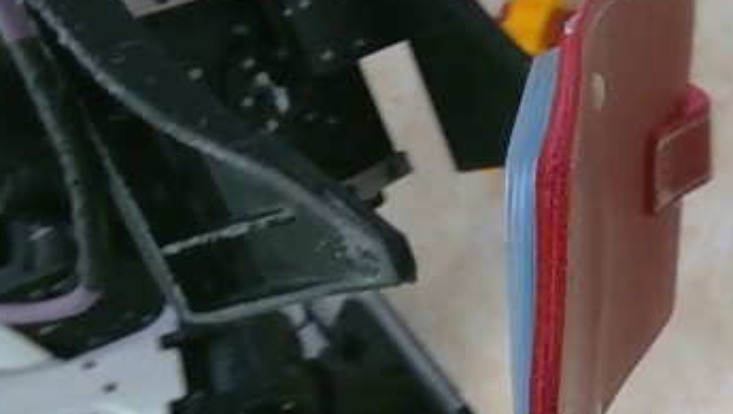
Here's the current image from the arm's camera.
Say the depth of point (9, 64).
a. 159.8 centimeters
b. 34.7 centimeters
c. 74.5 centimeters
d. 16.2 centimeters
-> b
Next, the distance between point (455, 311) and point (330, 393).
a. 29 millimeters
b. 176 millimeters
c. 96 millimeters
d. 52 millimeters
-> c
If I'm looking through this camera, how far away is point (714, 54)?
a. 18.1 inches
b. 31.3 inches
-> a
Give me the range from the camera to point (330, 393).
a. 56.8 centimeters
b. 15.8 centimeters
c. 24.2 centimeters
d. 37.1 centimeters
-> a
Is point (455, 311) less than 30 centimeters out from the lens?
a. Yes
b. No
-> b
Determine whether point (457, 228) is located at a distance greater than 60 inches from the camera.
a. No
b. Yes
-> a
